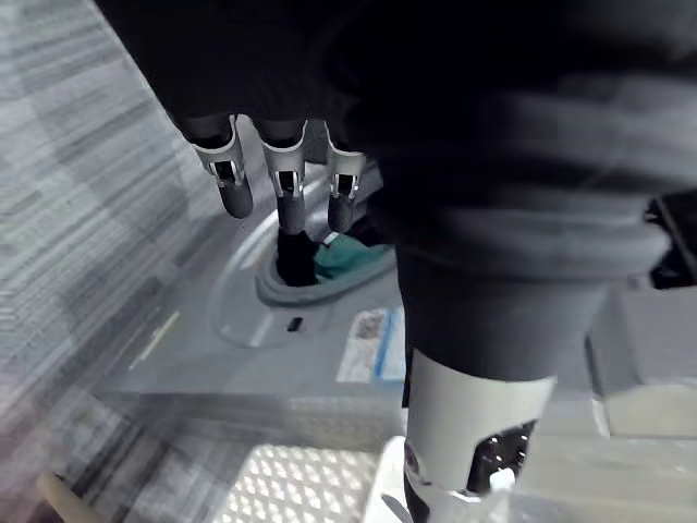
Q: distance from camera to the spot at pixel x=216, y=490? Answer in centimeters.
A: about 63.3 centimeters
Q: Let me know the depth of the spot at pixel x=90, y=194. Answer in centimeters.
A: about 58.3 centimeters
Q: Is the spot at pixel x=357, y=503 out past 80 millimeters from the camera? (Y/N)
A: Y
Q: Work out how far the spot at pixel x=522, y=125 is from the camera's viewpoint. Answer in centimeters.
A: about 4.5 centimeters
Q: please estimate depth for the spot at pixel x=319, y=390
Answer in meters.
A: about 0.233 meters
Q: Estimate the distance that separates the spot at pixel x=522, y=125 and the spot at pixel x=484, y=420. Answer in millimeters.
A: about 59 millimeters
